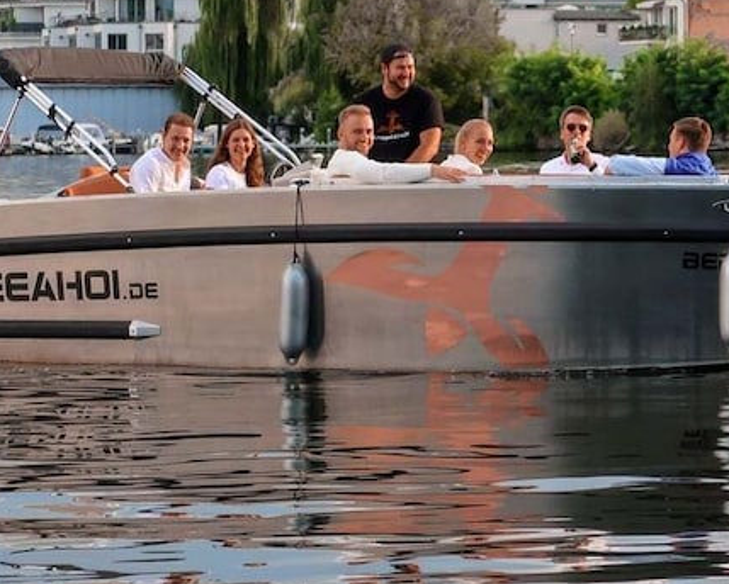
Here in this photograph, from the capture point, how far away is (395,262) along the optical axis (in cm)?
1225

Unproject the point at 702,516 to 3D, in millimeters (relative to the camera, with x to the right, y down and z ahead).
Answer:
(1207, 804, 8559)

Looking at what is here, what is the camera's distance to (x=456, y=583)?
741cm

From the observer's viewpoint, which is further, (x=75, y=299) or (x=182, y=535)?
(x=75, y=299)

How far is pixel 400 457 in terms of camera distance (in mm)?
10140

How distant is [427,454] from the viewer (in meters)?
10.2

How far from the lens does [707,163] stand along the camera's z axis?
1258cm

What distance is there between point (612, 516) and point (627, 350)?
3.88 meters

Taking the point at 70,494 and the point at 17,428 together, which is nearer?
the point at 70,494

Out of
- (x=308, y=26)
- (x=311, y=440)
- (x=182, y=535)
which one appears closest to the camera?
(x=182, y=535)

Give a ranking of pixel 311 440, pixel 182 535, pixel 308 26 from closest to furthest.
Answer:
pixel 182 535, pixel 311 440, pixel 308 26

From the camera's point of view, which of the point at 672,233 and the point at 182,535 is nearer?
the point at 182,535

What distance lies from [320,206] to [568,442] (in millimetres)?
2296

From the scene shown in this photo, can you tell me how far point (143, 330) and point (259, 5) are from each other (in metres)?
63.2

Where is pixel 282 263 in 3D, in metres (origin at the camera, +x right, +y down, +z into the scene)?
(-0.42, -0.15, 12.44)

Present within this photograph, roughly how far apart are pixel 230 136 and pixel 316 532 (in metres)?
5.44

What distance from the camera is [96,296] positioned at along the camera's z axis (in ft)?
43.2

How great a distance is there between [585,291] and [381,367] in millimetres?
1167

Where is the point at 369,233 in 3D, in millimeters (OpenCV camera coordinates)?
(26, -299, 12200)

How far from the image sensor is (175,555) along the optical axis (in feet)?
25.8

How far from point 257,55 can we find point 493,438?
6531 centimetres

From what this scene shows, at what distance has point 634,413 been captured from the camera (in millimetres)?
11422

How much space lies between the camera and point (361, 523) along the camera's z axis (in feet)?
27.8
